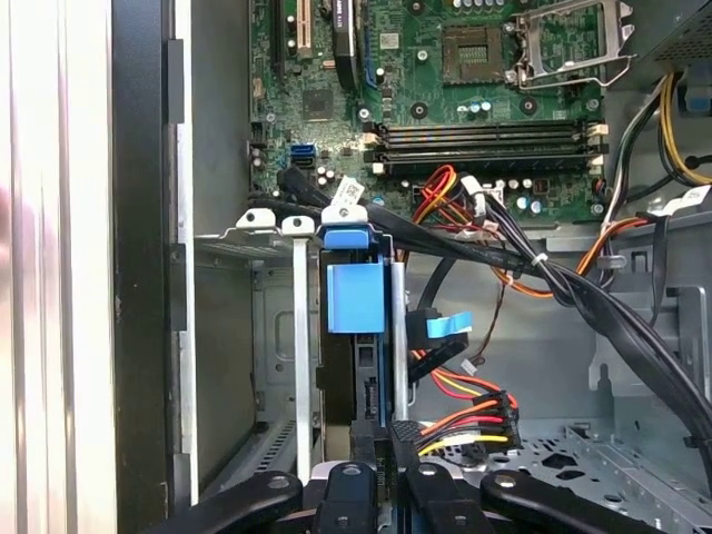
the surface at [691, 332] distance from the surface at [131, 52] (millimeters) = 296
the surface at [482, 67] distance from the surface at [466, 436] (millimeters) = 249
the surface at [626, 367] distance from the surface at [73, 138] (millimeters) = 420
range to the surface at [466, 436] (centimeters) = 17.6
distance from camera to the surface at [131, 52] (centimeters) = 15.7
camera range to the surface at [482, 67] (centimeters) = 30.5
